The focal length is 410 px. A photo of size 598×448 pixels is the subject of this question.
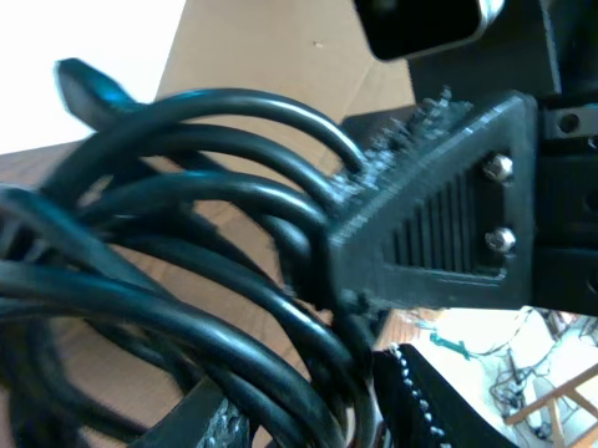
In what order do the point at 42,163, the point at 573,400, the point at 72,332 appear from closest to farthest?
the point at 72,332 < the point at 42,163 < the point at 573,400

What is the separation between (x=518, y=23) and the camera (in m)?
0.122

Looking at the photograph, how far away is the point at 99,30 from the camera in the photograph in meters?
0.717

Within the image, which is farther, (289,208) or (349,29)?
(349,29)

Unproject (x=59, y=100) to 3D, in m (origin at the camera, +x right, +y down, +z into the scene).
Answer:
(-0.416, -0.216, 0.728)

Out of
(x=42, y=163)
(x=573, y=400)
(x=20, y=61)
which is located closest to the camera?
(x=20, y=61)

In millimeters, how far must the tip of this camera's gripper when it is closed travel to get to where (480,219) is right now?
59

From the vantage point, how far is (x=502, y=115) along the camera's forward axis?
102mm

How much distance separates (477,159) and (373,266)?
4.5 centimetres

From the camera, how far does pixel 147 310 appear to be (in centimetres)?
8.2

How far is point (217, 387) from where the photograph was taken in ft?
0.266

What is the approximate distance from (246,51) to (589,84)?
78.8 centimetres

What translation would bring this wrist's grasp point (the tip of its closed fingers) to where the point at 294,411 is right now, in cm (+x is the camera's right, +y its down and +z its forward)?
(-0.6, -0.4, -3.1)

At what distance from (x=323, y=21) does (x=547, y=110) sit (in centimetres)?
74.8

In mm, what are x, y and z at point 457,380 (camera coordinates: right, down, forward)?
(871, 855, 2151)

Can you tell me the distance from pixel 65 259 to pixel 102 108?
0.035m

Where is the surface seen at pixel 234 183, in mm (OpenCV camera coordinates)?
(-13, -8, 84)

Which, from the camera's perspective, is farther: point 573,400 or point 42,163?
point 573,400

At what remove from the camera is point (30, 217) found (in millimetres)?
91

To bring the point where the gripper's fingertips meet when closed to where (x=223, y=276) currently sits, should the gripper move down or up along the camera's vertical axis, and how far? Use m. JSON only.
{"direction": "up", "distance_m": 0.022}

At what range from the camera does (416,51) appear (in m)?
0.133

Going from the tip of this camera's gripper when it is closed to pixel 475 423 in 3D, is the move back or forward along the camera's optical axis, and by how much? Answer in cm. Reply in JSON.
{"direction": "back", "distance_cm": 3.0}

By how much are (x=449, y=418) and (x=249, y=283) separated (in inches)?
1.85

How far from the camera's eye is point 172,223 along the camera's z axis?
96mm

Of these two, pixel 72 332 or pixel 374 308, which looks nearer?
pixel 374 308

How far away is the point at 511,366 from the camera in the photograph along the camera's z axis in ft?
8.020

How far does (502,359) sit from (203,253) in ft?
9.538
